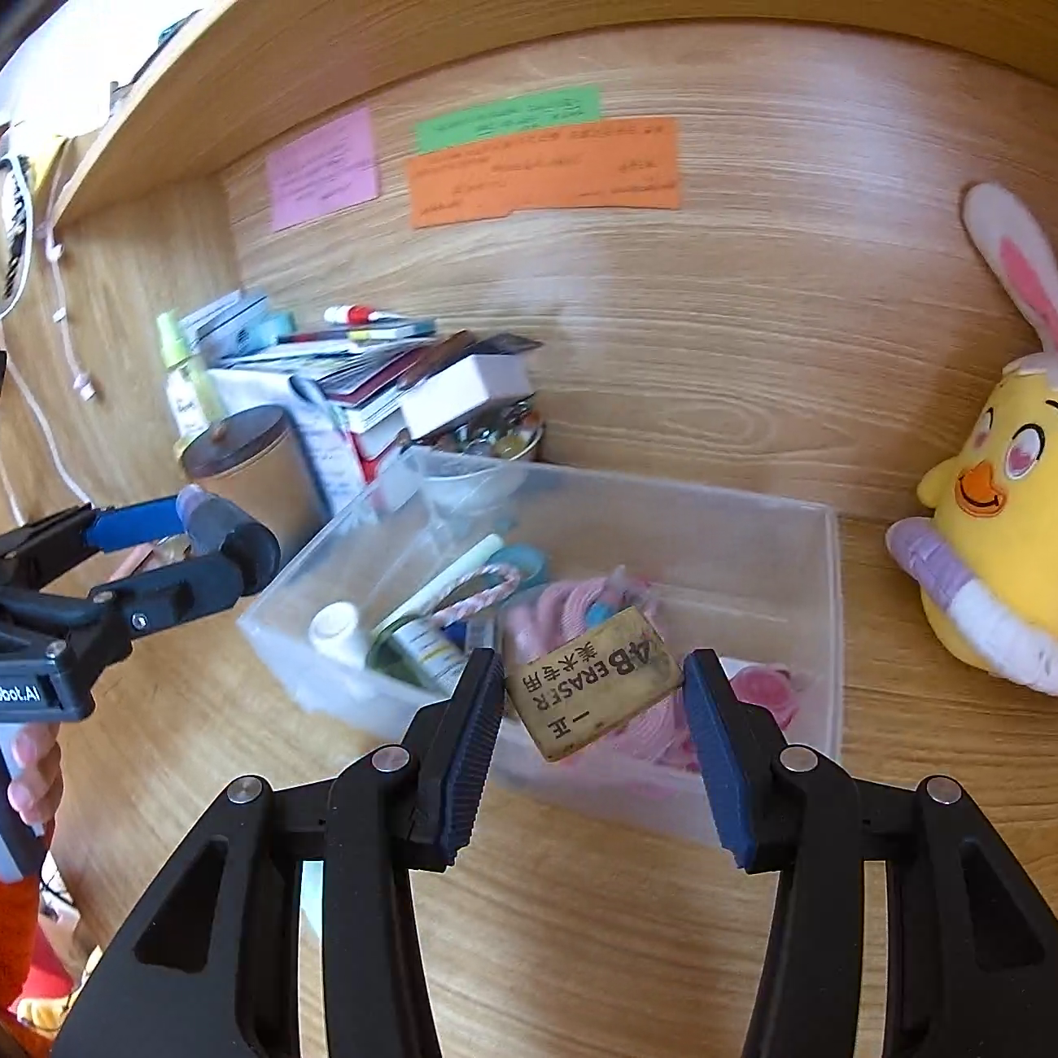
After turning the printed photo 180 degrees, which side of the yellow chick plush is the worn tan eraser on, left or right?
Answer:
right
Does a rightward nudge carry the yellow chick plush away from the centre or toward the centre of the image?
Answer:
away from the centre
